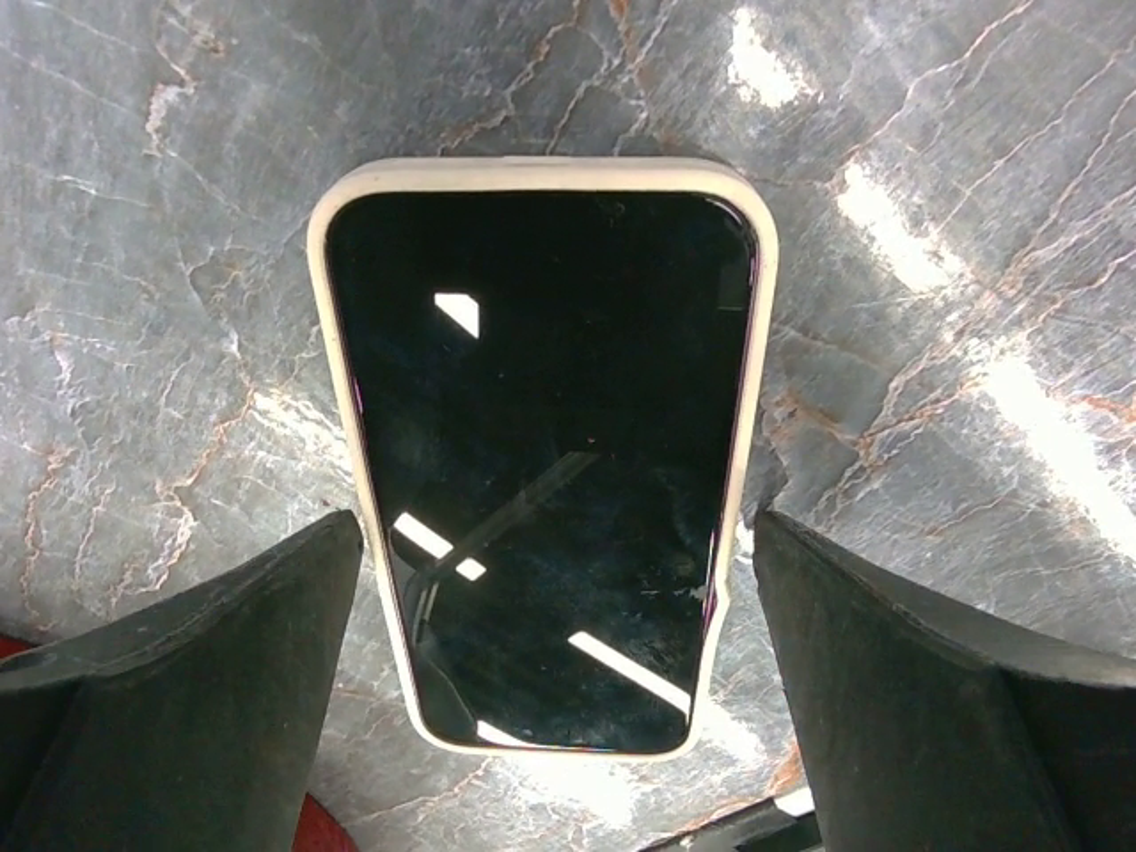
Prompt: the phone at (545, 323), width
Reply in plain English.
Response: Around 7.5 centimetres, I'd say.

